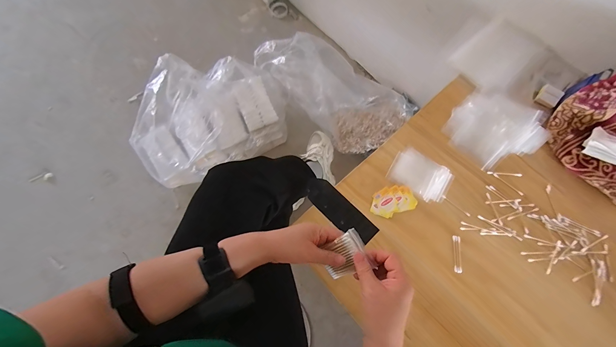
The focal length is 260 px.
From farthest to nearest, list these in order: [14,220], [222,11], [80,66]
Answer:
[222,11], [80,66], [14,220]

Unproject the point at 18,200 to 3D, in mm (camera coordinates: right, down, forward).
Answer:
(-1124, 105, 1028)

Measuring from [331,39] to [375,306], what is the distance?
1.380 metres

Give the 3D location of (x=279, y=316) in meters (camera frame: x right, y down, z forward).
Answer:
(-0.066, 0.325, 0.604)

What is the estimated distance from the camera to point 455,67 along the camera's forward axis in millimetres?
675

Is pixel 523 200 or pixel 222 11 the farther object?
pixel 222 11

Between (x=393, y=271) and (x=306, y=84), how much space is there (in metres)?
0.872

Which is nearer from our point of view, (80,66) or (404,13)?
(404,13)

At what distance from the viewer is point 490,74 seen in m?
0.649

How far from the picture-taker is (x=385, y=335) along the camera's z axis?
334mm

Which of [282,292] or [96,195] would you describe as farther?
[96,195]

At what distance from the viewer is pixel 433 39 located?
3.600 feet

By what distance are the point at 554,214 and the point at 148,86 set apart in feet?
3.966

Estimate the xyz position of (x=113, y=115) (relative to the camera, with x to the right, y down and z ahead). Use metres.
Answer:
(-0.868, -0.260, 1.183)

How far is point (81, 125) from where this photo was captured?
113.7cm

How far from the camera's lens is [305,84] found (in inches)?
42.11

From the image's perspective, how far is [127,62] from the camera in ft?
4.190

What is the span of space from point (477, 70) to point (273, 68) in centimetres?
76.1

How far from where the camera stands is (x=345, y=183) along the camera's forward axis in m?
0.599

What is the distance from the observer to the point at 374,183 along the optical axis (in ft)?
1.974

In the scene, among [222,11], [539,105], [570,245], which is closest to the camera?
[570,245]

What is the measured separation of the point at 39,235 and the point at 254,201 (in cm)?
104.5

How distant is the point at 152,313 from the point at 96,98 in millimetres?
1280
